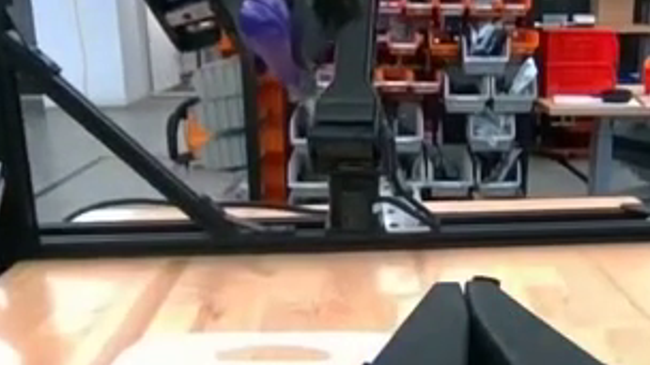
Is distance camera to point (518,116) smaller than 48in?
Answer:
No
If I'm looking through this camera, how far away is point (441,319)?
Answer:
8.8cm
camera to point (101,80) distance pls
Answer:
519.7cm
